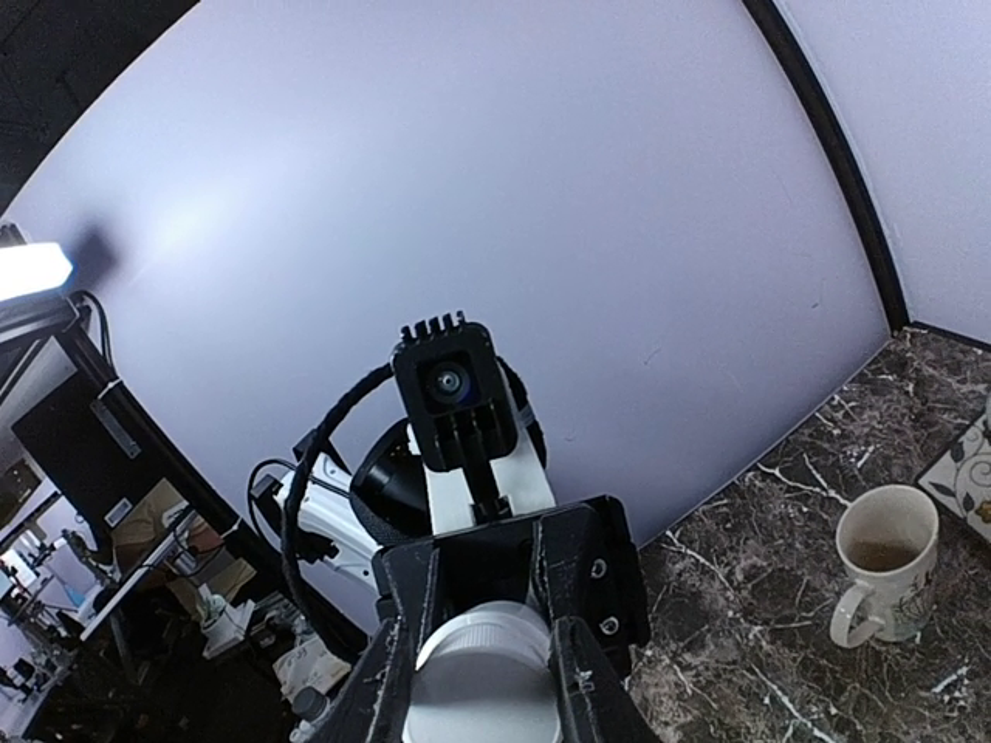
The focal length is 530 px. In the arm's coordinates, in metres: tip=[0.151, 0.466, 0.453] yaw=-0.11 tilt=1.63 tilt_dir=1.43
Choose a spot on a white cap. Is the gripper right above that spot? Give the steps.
White cap: at (483, 684)
Going straight down, the gripper lands at: (483, 642)
Error right in the image: about 0.005 m
Error up in the image: about -0.015 m
Image right, in the arm's axes = (cos(yaw), sin(yaw)) = (cos(-0.11), sin(-0.11)) = (0.994, -0.110)
Image up, in the arm's axes = (-sin(yaw), cos(yaw)) = (0.110, 0.994)
Move = error right * image right + error up * image up = 0.005 * (0.994, -0.110) + (-0.015) * (0.110, 0.994) = (0.003, -0.015) m
Target = tip + move = (0.151, 0.466) + (0.003, -0.015) = (0.154, 0.451) m
Length of the move = sqrt(0.003^2 + (-0.015)^2) = 0.015 m
Lined up (within 0.02 m)? 0.015 < 0.02, so yes
